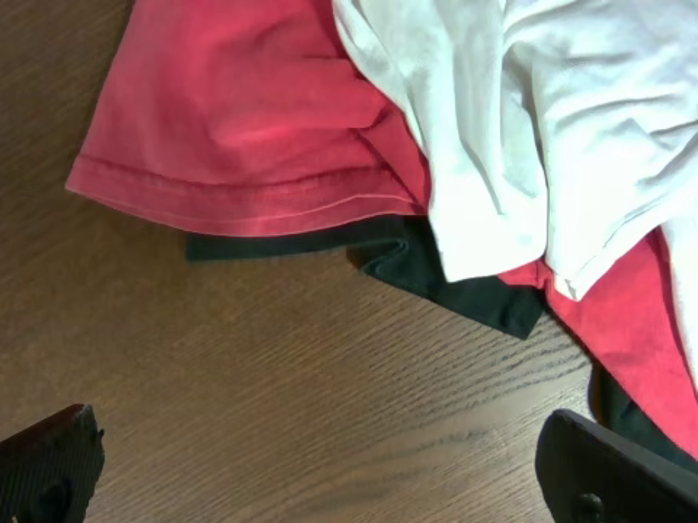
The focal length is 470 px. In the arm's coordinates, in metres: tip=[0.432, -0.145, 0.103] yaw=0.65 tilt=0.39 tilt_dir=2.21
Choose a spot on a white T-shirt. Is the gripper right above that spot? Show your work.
White T-shirt: pixel (585, 102)
Spot straight below the gripper: (317, 329)
Gap right in the picture ≈ 0.097 m
Gap up in the picture ≈ 0.092 m
Picture right, in the arm's axes = (cos(yaw), sin(yaw)) = (cos(0.65), sin(0.65)) = (0.796, 0.605)
Picture up, in the arm's axes = (-sin(yaw), cos(yaw)) = (-0.605, 0.796)
Move = gap right * picture right + gap up * picture up = 0.097 * (0.796, 0.605) + 0.092 * (-0.605, 0.796) = (0.022, 0.132) m
New position = tip + move = (0.432, -0.145) + (0.022, 0.132) = (0.454, -0.013) m
Distance to move = sqrt(0.022^2 + 0.132^2) = 0.134 m
Lined up (within 0.02 m)? 0.134 >= 0.02, so no
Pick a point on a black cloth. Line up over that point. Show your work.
Black cloth: pixel (468, 292)
Spot straight below the gripper: (317, 329)
Gap right in the picture ≈ 0.064 m
Gap up in the picture ≈ 0.018 m
Picture right, in the arm's axes = (cos(yaw), sin(yaw)) = (cos(0.65), sin(0.65)) = (0.796, 0.605)
Picture up, in the arm's axes = (-sin(yaw), cos(yaw)) = (-0.605, 0.796)
Move = gap right * picture right + gap up * picture up = 0.064 * (0.796, 0.605) + 0.018 * (-0.605, 0.796) = (0.040, 0.053) m
New position = tip + move = (0.432, -0.145) + (0.040, 0.053) = (0.472, -0.092) m
Distance to move = sqrt(0.040^2 + 0.053^2) = 0.066 m
Already lined up (within 0.02 m)? 0.066 >= 0.02, so no
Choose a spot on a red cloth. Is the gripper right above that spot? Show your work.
Red cloth: pixel (237, 116)
Spot straight below the gripper: (317, 329)
Gap right in the picture ≈ -0.034 m
Gap up in the picture ≈ 0.090 m
Picture right, in the arm's axes = (cos(yaw), sin(yaw)) = (cos(0.65), sin(0.65)) = (0.796, 0.605)
Picture up, in the arm's axes = (-sin(yaw), cos(yaw)) = (-0.605, 0.796)
Move = gap right * picture right + gap up * picture up = -0.034 * (0.796, 0.605) + 0.090 * (-0.605, 0.796) = (-0.082, 0.051) m
New position = tip + move = (0.432, -0.145) + (-0.082, 0.051) = (0.350, -0.094) m
Distance to move = sqrt((-0.082)^2 + 0.051^2) = 0.097 m
Lined up (within 0.02 m)? 0.097 >= 0.02, so no
